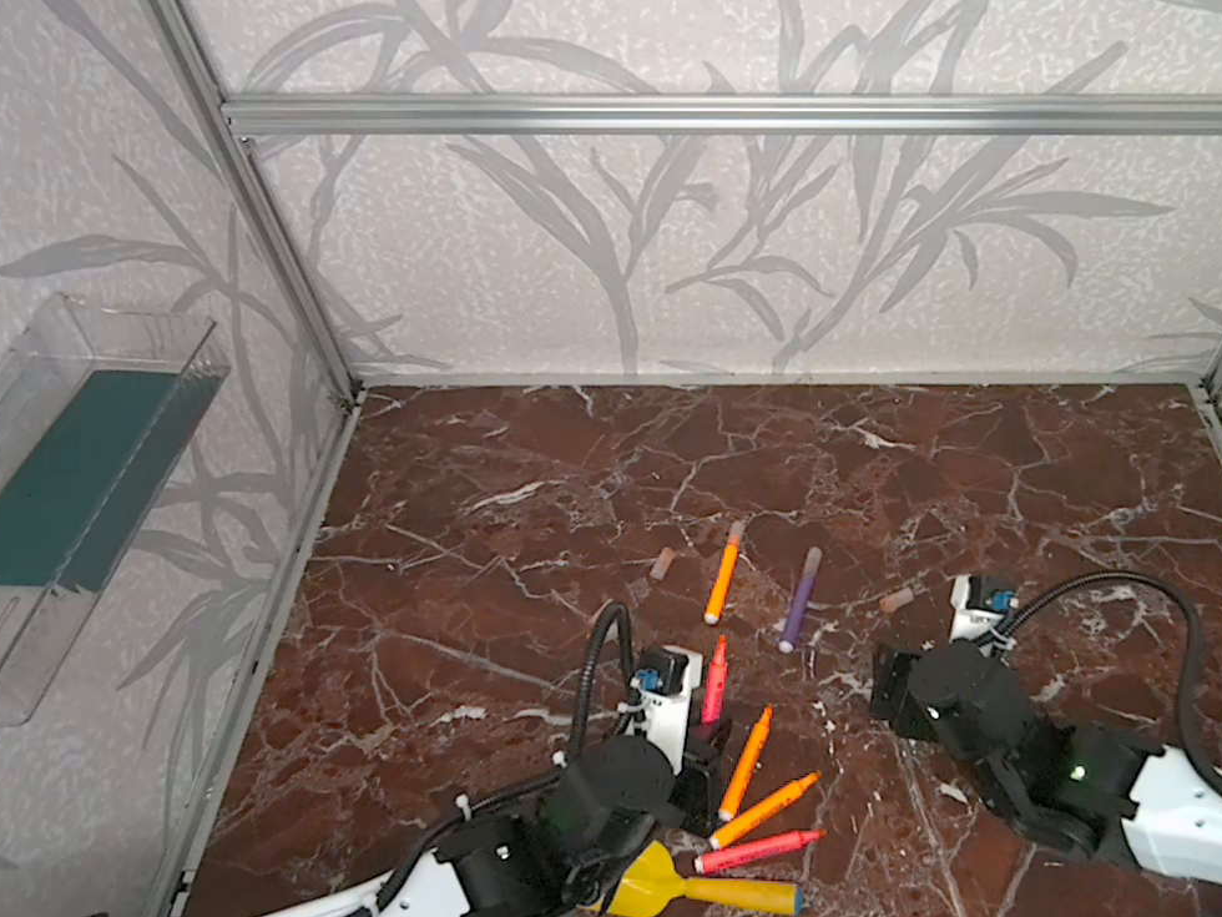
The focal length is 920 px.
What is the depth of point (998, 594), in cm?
72.5
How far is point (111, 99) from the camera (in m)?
0.830
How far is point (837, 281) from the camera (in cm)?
116.4
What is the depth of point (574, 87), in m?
0.968
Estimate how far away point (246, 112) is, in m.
0.956
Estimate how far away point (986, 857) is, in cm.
85.2
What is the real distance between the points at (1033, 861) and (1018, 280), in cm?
68.7
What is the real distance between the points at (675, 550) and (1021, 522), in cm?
41.4
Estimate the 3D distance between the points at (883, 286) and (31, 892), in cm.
103.9
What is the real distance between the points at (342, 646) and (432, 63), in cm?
62.0
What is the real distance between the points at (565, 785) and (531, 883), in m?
0.067
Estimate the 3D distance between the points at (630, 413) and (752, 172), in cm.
35.1
